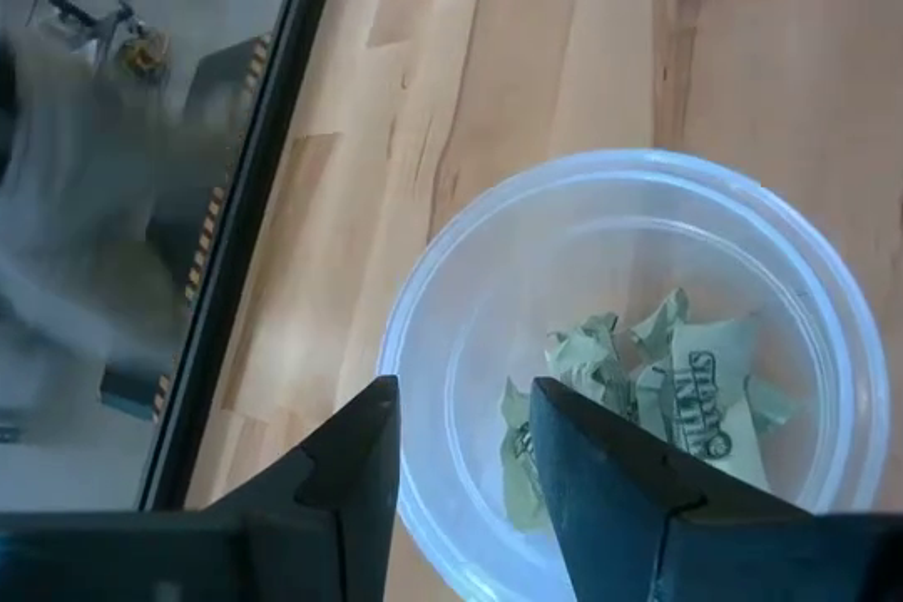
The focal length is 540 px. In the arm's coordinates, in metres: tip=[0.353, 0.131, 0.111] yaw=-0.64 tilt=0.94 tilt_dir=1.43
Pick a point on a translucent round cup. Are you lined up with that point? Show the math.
Translucent round cup: at (619, 224)
Going straight down, the gripper lands at: (611, 464)
Gap right in the image ≈ 0.029 m
Gap up in the image ≈ 0.049 m
Image right, in the arm's axes = (cos(yaw), sin(yaw)) = (cos(-0.64), sin(-0.64)) = (0.802, -0.597)
Image up, in the arm's axes = (-sin(yaw), cos(yaw)) = (0.597, 0.802)
Move = gap right × image right + gap up × image up = 0.029 × (0.802, -0.597) + 0.049 × (0.597, 0.802) = (0.053, 0.022) m
Target = tip + move = (0.353, 0.131) + (0.053, 0.022) = (0.406, 0.153) m
Length of the move = √(0.053² + 0.022²) = 0.057 m
Lined up (within 0.02 m)? 0.057 ≥ 0.02, so no
